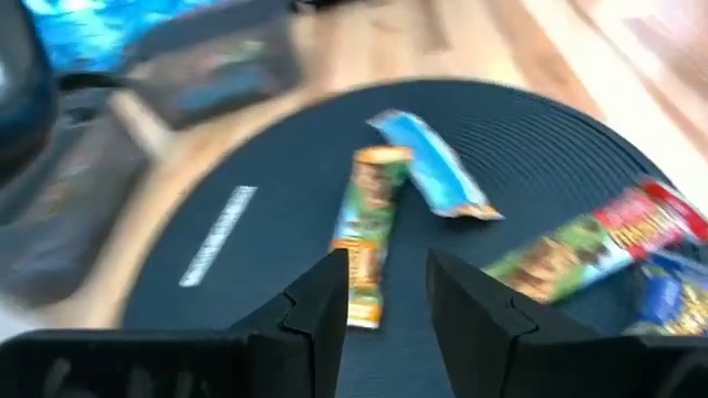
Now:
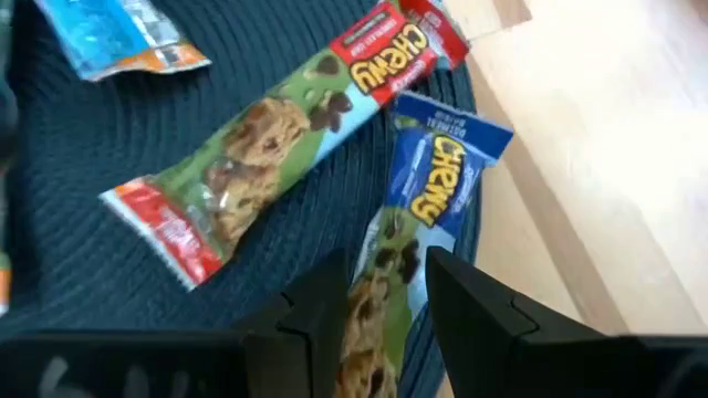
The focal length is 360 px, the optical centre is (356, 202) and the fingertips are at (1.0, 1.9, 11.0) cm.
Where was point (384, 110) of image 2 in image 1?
[634, 262]
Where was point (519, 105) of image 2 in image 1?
out of view
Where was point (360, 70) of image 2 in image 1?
[617, 233]
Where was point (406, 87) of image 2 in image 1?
[656, 249]
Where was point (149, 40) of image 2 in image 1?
[473, 199]
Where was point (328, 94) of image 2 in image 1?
[592, 244]
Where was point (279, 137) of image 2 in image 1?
[556, 264]
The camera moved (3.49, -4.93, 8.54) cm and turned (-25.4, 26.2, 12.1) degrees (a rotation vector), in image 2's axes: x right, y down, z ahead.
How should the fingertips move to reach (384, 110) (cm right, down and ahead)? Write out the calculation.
Match in image 1: (634, 262)
Lens distortion: small
Corrected for the turn = (634, 262) rotated by (25.4, -26.2, -12.1) degrees = (425, 66)
Disparity in y = 66 - 110 = -44 px
Pixels from centre = 66 - 202 = -136 px
Depth = (focal length · move down - pixels from centre · move ahead) / disparity = (360 · (-4.93) - (-136) · 8.54) / (-44) = (-1774.8 - (-1161.44)) / (-44) = -613.36 / (-44) = 13.9 cm
Right of the camera = (x - centre x) · depth / focal length = (384 - 356) · 13.9 / 360 = 1.1 cm
Down from the camera = (y - centre y) · depth / focal length = (110 - 202) · 13.9 / 360 = -3.6 cm
Offset = (right, down, depth) - fingertips = (1.1, -3.6, 13.9) - (1.0, 1.9, 11.0) = (0.1, -5.5, 2.9) cm
Between the fingers? no
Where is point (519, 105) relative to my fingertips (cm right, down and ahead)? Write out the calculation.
Match in image 1: out of view, so can't triangulate
Estimated depth ≈ 15.7 cm
Right of the camera = (x - centre x) · depth / focal length = (519 - 356) · 15.7 / 360 = 7.1 cm
Down from the camera = (y - centre y) · depth / focal length = (105 - 202) · 15.7 / 360 = -4.2 cm
Offset = (right, down, depth) - fingertips = (7.1, -4.2, 15.7) - (1.0, 1.9, 11.0) = (6.1, -6.1, 4.7) cm
Between the fingers? no
